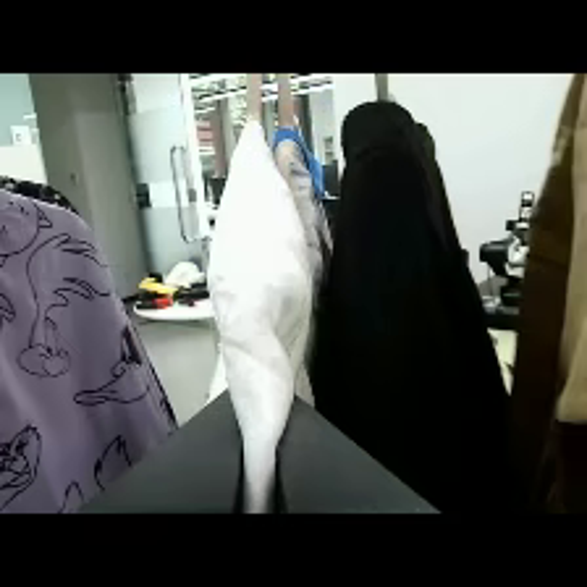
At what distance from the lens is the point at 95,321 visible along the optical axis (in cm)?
73.0
